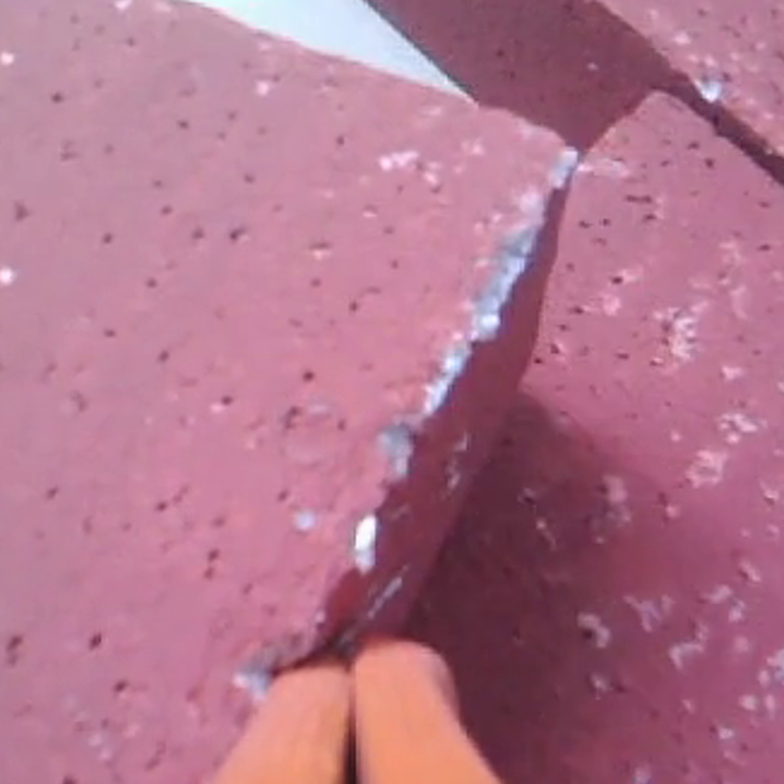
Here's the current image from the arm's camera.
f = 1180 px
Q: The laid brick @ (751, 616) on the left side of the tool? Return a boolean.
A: False
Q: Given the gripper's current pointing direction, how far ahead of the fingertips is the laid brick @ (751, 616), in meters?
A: About 0.057 m.
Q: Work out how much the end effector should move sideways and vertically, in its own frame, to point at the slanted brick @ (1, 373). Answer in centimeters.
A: 3.8 cm left / 3.1 cm up.
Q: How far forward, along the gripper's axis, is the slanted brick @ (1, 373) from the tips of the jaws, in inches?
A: About 0.9 in.
